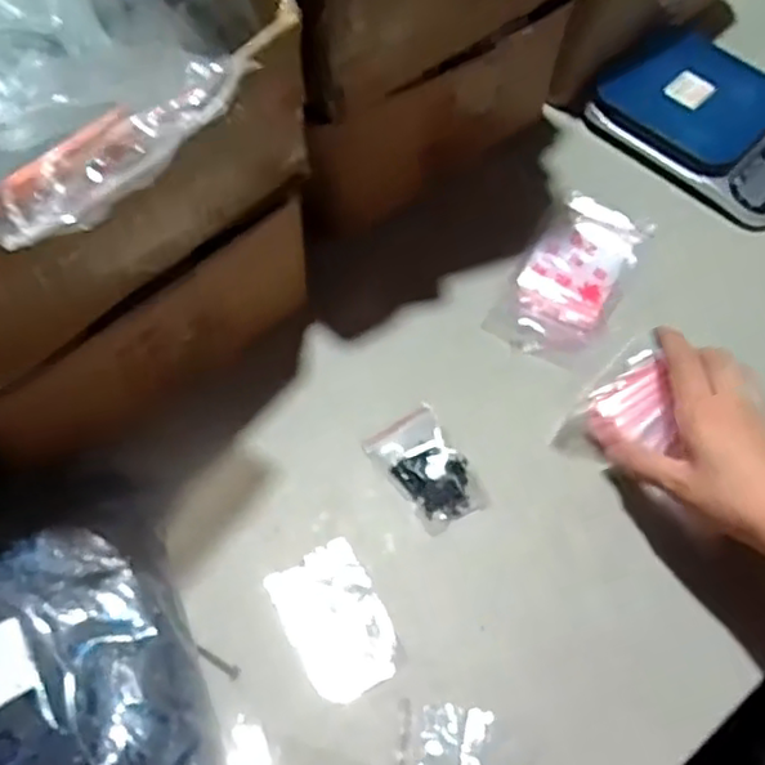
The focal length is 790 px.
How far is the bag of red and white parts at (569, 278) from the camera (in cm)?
63.7
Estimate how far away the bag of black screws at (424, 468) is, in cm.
55.2
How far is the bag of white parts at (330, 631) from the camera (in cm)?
50.6
